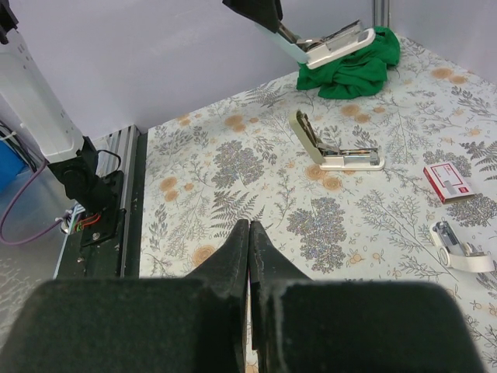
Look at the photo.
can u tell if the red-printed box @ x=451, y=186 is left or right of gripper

right

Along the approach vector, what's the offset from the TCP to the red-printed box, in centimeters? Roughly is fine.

19

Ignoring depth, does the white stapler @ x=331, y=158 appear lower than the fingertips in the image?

no

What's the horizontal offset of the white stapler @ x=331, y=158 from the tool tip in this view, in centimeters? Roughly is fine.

right by 13

